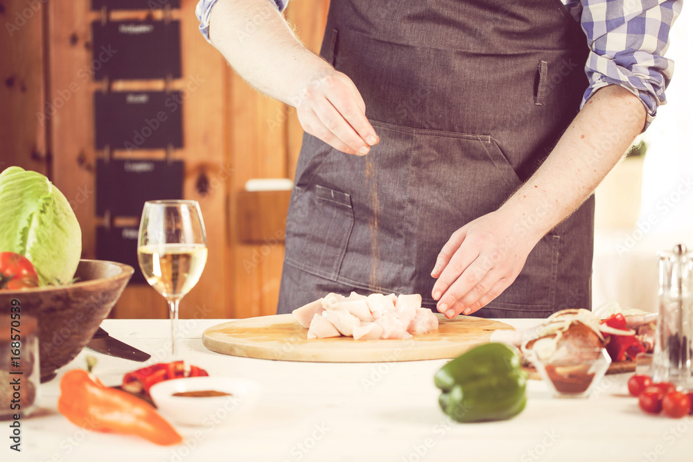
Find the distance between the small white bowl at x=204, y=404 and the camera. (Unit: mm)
Close to 1004 millimeters.

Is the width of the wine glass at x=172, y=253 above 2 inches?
yes

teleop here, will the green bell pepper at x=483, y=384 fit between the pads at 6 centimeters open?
no

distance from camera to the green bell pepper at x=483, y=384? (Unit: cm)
Somewhere near 104.0 centimeters.

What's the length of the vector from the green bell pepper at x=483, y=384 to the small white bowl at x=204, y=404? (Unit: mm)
The distance is about 280 millimeters.

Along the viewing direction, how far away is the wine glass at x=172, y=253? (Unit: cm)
Around 120.3 centimeters.

